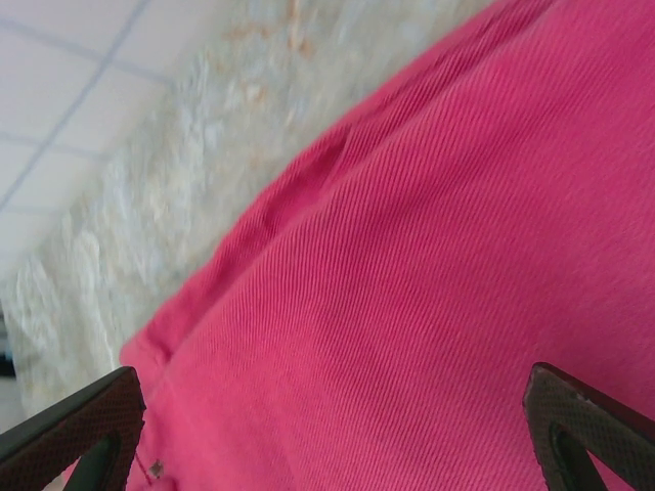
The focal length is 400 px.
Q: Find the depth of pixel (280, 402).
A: 16.5 cm
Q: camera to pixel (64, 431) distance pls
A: 6.9 cm
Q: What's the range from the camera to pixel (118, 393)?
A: 8.5 cm
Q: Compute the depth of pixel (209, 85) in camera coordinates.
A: 19.5 cm
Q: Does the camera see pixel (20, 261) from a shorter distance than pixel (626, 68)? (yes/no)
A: no
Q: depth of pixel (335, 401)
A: 15.0 cm
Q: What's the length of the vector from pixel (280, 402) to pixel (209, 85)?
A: 15.2 cm
